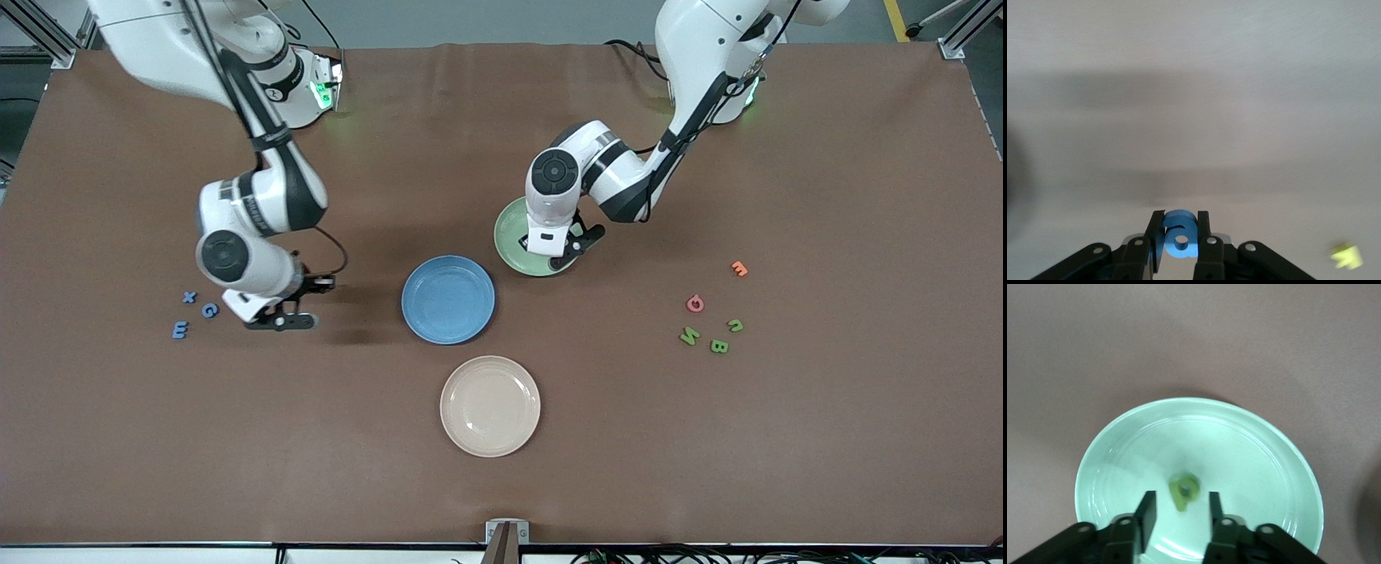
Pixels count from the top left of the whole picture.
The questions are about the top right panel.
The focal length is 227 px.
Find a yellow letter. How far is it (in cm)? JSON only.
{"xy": [1346, 256], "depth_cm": 26.4}
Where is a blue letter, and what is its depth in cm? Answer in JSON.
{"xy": [1179, 234], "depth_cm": 14.8}
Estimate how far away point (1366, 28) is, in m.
0.190
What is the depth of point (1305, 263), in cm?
27.1
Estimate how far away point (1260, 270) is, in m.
0.095
